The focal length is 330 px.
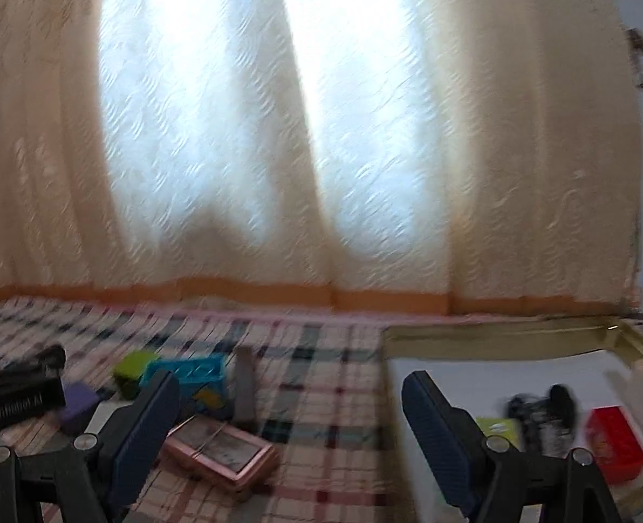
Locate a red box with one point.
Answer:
[615, 443]

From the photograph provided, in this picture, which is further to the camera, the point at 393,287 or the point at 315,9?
the point at 393,287

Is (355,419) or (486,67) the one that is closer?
(355,419)

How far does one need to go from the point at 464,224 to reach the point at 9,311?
729mm

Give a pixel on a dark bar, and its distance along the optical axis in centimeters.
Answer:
(243, 388), 23.1 centimeters

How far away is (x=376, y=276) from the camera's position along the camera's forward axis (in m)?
0.382

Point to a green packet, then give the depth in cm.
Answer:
[496, 425], 17.0 cm

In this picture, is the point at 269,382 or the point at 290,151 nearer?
the point at 269,382

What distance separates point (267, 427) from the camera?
22.1 centimetres

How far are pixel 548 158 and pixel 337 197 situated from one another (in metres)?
0.260

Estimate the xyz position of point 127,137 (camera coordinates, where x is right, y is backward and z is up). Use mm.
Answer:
(-232, -334, 156)

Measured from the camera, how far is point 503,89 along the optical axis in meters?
0.292

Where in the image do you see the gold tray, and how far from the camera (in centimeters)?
[501, 334], 27.3 centimeters

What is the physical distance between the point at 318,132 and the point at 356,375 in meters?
0.250

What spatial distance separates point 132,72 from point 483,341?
0.490 metres

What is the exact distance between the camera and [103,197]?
36.3 cm

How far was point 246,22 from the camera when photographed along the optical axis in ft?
0.927

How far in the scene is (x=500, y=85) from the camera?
0.291 meters

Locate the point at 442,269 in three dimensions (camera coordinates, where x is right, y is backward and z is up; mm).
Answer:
(141, -371, -7)

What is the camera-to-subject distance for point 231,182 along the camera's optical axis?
0.373 metres

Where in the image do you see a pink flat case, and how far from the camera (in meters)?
[224, 449], 0.177 meters

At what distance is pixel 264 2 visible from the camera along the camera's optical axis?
27.1cm
